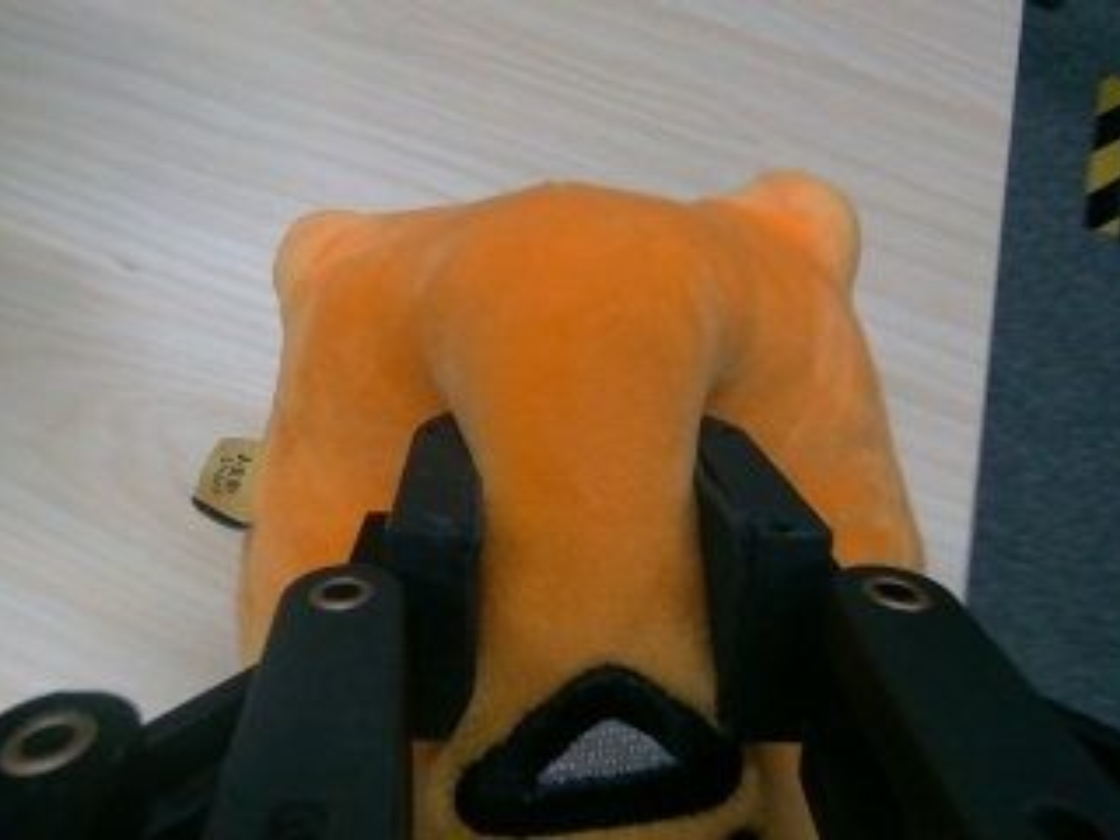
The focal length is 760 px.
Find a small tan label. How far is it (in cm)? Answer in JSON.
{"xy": [229, 481], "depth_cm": 19.5}
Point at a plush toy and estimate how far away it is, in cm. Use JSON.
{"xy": [589, 351], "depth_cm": 9.0}
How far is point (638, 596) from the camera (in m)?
0.082
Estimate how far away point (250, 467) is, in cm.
19.6
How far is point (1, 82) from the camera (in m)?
0.245
